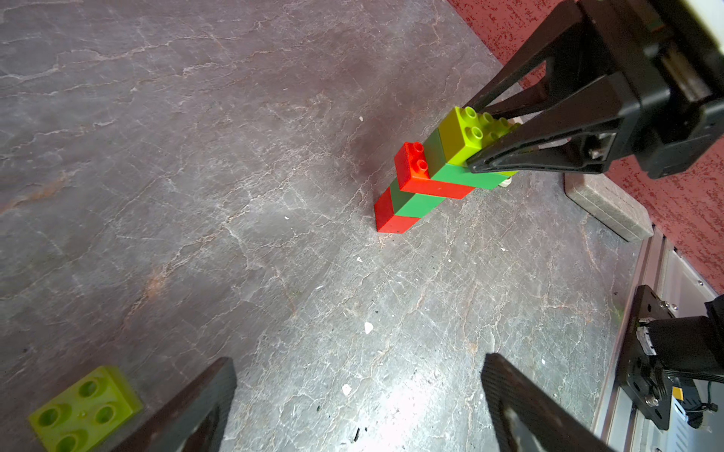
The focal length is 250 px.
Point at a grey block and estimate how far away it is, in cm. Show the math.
Position in the image: (592, 190)
Edges: (597, 219), (621, 188)
Apparent span = √((621 − 597)² + (219 − 188)²) = 39 px
Real span ≈ 7.1 cm
Depth = focal length × real span / apparent span = 250 × 7.1 / 39 = 45.5 cm
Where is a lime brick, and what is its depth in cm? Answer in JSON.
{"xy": [91, 408], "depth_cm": 13.6}
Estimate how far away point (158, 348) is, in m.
0.171
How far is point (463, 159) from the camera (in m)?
0.175
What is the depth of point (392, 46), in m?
0.433
